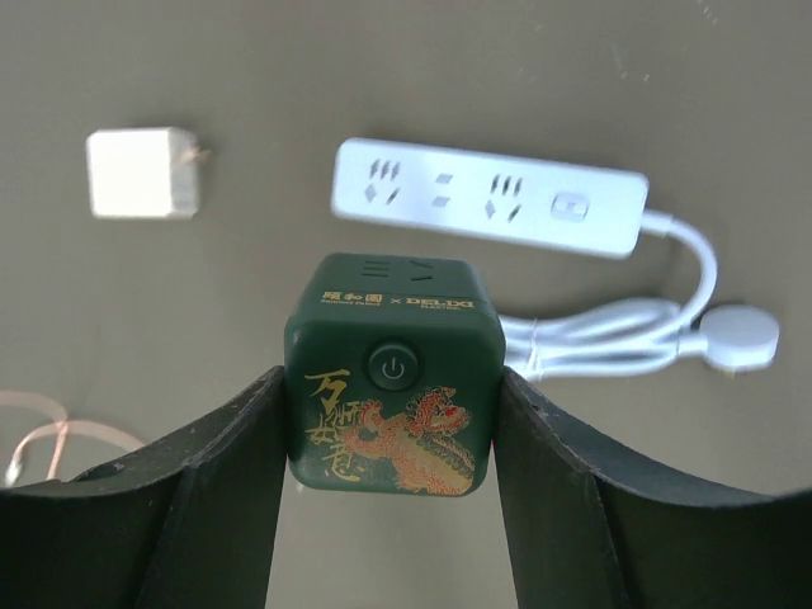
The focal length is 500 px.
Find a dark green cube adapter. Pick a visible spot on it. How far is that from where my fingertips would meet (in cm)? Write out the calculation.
Where the fingertips would meet: at (393, 376), depth ≈ 14.9 cm
Dark green cube adapter: at (396, 339), depth ≈ 11.9 cm
Ahead = object depth - fingertip depth = 11.9 - 14.9 = -3.0 cm
Right of the fingertips ≈ 0.1 cm
Down from the fingertips ≈ -1.3 cm
Total distance = sqrt(ahead^2 + right^2 + down^2) = sqrt((-3.0)^2 + 0.1^2 + (-1.3)^2) = 3.3 cm
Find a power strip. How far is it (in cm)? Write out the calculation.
Pixel: (528, 202)
Opposite edges: (334, 176), (641, 217)
Apparent size = sqrt((641 - 334)^2 + (217 - 176)^2) = 310 px
Physical size ≈ 17.4 cm
Distance = focal length * physical size / apparent size = 500 * 17.4 / 310 = 28.1 cm
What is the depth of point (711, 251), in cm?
26.4
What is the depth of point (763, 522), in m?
0.041
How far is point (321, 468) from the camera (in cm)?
13.0
